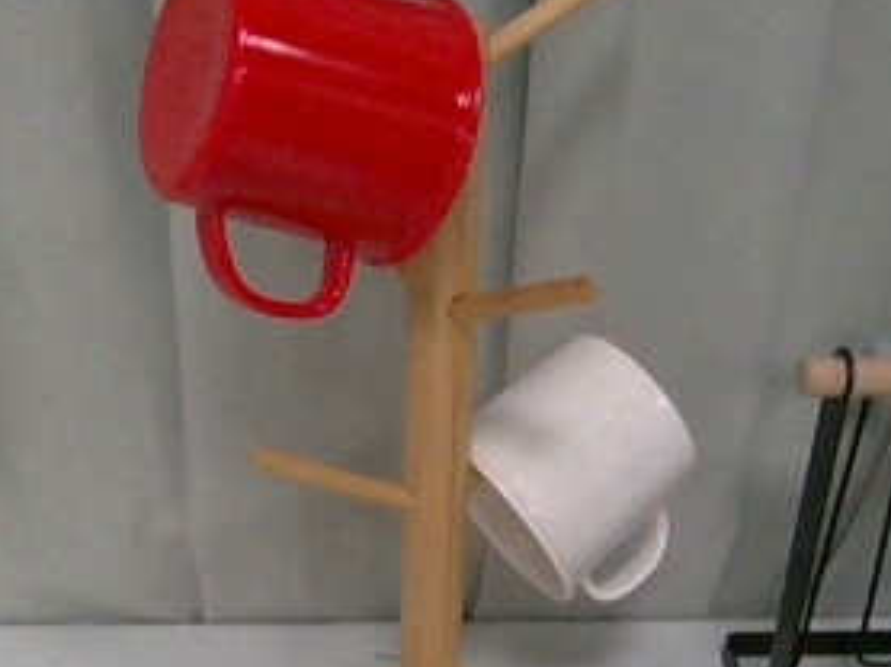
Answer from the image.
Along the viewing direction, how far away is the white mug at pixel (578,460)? Approx. 0.422 metres
